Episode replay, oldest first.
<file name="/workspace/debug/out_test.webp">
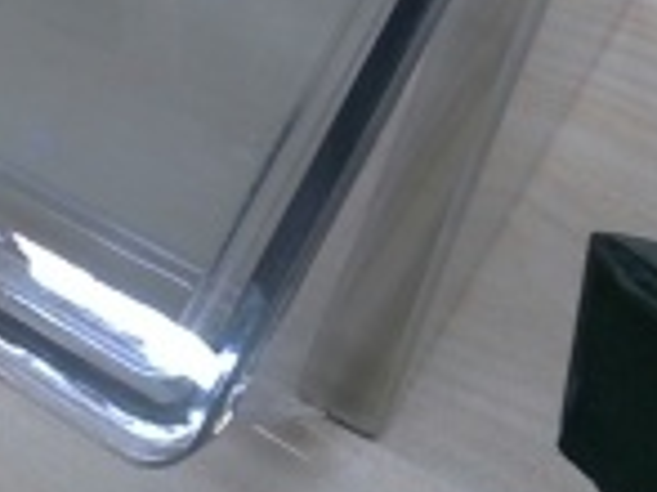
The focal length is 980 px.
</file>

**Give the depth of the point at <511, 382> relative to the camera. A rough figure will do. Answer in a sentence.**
The picture puts the point at <511, 382> at a depth of 0.17 meters.

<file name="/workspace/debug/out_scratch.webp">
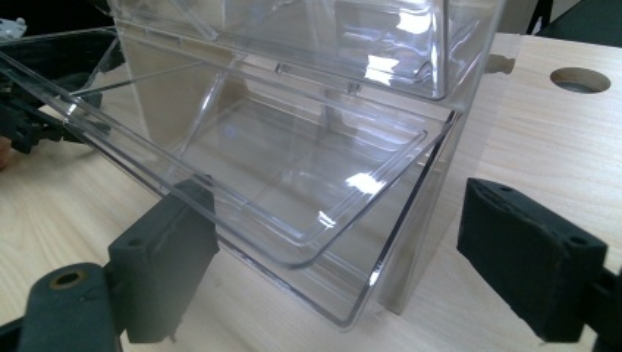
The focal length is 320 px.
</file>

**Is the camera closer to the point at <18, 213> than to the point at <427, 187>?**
No.

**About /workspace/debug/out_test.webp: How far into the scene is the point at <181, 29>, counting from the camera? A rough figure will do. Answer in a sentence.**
The distance between the camera and the point at <181, 29> comes out to 0.21 meters.

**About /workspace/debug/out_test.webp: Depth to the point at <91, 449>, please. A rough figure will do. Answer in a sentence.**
The distance between the lens and the point at <91, 449> is 0.16 meters.

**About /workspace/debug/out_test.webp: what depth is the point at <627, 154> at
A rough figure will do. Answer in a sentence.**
The range from the camera to the point at <627, 154> is 0.20 meters.

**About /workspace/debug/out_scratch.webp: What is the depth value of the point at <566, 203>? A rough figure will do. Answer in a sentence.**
The camera sees the point at <566, 203> at a depth of 0.23 meters.

